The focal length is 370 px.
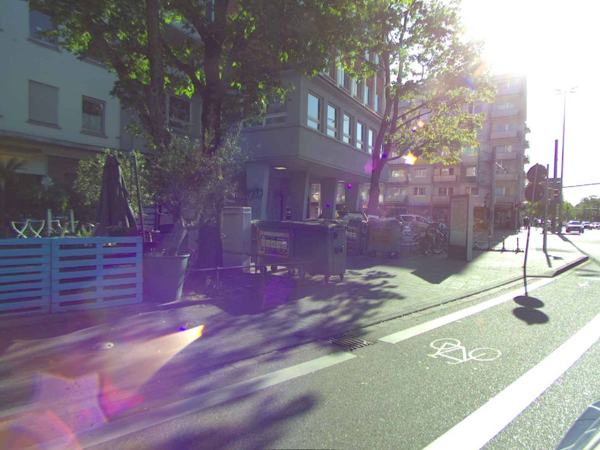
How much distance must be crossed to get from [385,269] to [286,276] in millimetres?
2966

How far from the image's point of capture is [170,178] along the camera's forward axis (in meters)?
5.69

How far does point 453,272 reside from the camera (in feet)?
33.9

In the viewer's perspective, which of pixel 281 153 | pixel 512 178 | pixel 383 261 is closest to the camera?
pixel 383 261

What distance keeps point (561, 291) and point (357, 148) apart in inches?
649

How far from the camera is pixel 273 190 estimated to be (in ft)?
89.9

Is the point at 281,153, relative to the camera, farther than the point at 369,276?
Yes

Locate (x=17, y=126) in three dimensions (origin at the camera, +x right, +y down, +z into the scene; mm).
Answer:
(-10404, -3488, 13747)

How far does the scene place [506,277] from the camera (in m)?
9.68

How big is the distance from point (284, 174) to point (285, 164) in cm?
552

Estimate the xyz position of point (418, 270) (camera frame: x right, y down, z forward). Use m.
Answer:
(3.31, 1.21, 10.38)

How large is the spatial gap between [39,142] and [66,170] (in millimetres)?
1693

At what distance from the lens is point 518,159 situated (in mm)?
49652

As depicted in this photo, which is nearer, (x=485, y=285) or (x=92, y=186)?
(x=92, y=186)

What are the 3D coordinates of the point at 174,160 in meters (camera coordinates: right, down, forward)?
(-2.07, -1.03, 6.16)

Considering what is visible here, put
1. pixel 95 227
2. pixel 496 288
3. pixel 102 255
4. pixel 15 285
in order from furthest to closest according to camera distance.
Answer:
1. pixel 496 288
2. pixel 95 227
3. pixel 102 255
4. pixel 15 285

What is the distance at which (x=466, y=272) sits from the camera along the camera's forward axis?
34.1 feet

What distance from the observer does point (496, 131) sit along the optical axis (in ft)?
165

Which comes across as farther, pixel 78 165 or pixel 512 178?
pixel 512 178

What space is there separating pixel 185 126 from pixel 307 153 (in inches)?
507

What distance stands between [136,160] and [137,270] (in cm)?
268

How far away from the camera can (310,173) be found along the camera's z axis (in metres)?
22.8

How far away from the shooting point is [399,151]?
1601cm
